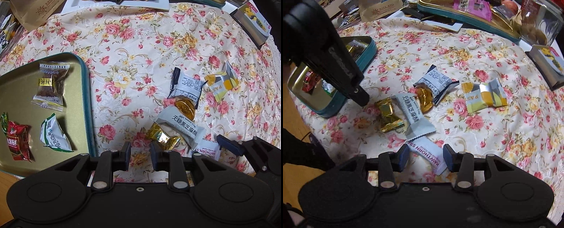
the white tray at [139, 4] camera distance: 207 mm
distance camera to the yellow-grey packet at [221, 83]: 214 mm
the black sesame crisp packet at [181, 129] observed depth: 200 mm
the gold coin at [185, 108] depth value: 209 mm
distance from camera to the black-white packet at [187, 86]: 198 mm
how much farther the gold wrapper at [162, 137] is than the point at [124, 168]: 104 mm
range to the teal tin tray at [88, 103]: 197 mm
